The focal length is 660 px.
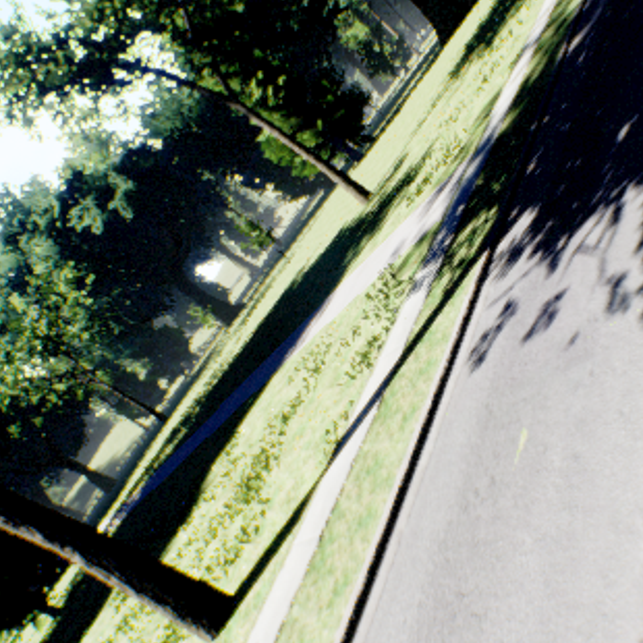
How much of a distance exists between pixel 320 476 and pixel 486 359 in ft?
16.1

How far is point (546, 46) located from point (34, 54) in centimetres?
2771

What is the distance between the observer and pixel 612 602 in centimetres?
451

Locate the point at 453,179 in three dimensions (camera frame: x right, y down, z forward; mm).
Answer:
(3892, -4168, 18804)

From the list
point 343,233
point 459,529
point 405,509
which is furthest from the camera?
point 343,233

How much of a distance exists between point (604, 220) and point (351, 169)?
6383cm

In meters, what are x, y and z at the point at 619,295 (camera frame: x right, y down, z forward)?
(3.26, -0.29, 6.82)

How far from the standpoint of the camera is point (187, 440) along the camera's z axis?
40369mm

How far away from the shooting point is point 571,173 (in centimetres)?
1042

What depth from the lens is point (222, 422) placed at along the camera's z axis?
3115 centimetres

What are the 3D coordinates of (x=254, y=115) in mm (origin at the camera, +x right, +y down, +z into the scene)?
(-3312, -10896, 35339)

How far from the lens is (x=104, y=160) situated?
2871 inches

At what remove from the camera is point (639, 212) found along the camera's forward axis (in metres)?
7.48

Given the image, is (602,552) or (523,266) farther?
(523,266)

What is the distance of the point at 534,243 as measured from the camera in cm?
1004

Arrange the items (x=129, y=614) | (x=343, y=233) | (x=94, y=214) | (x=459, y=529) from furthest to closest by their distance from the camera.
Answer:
(x=94, y=214) > (x=343, y=233) > (x=129, y=614) > (x=459, y=529)

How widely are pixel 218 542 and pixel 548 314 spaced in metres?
11.6

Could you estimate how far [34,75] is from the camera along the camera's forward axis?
35331mm

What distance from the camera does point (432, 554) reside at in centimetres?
725

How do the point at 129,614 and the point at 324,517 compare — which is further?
the point at 129,614

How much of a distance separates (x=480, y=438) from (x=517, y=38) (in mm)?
21831

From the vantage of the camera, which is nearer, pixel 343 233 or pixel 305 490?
pixel 305 490

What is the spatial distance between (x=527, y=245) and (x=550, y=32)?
12.1 m
